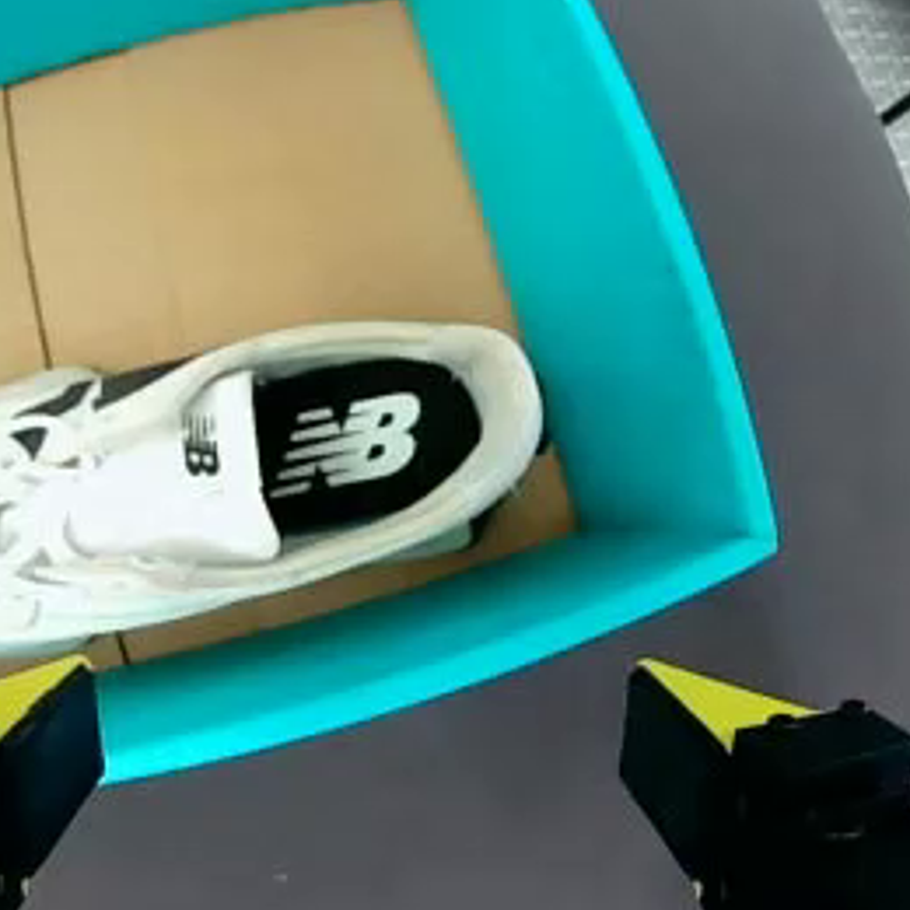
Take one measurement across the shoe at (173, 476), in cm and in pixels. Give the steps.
Real span ≈ 7.3 cm
Endpoints: (159, 369), (193, 615)
Span in the image = √((193 − 159)² + (615 − 369)²) = 248 px
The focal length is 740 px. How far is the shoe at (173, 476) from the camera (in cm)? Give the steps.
Distance = focal length × real span ÷ span in the image = 740 × 7.3 ÷ 248 = 21.8 cm
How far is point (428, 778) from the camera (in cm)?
30.4
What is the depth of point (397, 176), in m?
0.333
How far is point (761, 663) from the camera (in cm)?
32.9
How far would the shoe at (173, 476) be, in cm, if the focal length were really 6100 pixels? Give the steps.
Distance = focal length × real span ÷ span in the image = 6100 × 7.3 ÷ 248 = 179.6 cm
